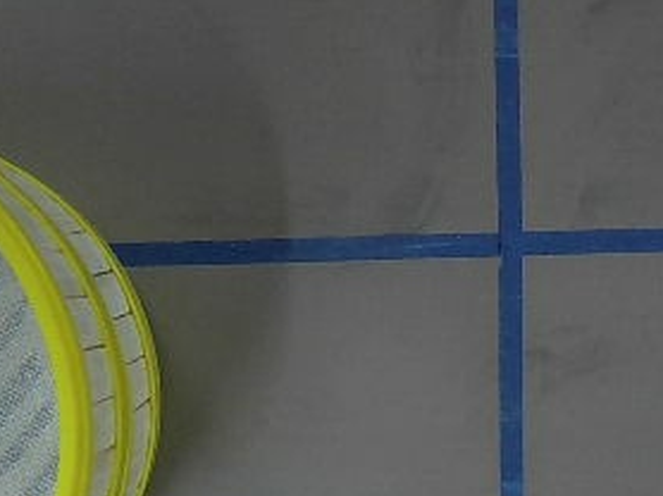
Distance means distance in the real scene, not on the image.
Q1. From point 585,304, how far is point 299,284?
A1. A straight line from point 585,304 to point 299,284 would be 0.120m long.

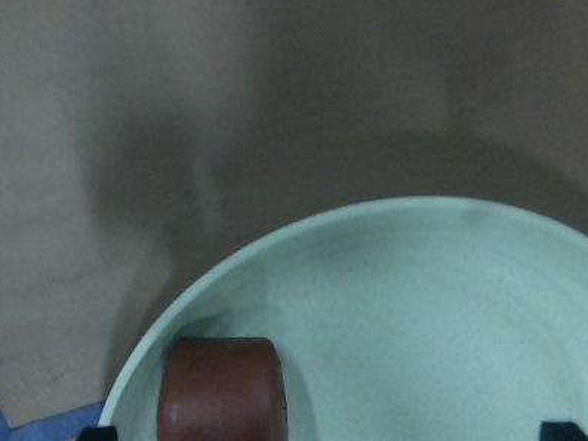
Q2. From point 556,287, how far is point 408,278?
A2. A straight line from point 556,287 to point 408,278 would be 0.049m long.

